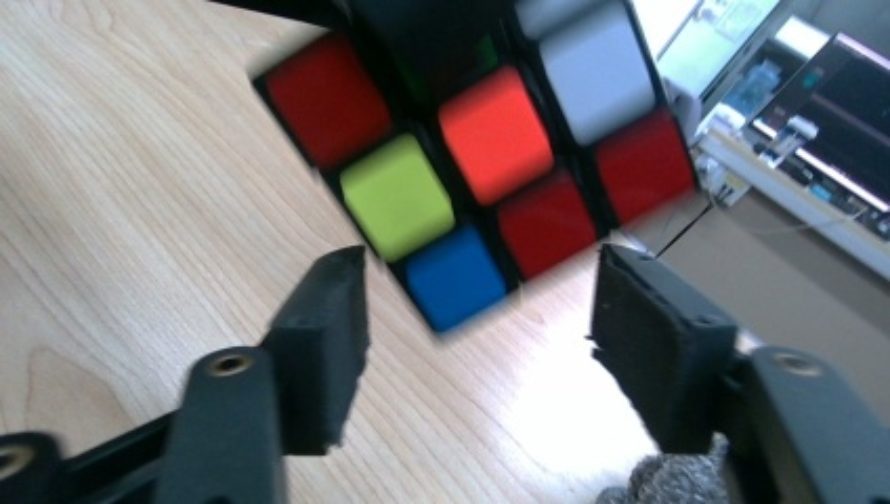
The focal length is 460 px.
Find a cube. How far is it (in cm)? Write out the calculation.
Position in the image: (473, 158)
Edges: (470, 86), (524, 186)
Size in pixels = √((524 − 470)² + (186 − 86)²) = 114 px
Actual size ≈ 2.4 cm
Distance from the camera = focal length × actual size ÷ size in pixels = 460 × 2.4 ÷ 114 = 9.7 cm
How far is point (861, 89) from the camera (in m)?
1.35
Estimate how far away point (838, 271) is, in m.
1.27
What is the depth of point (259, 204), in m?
0.24
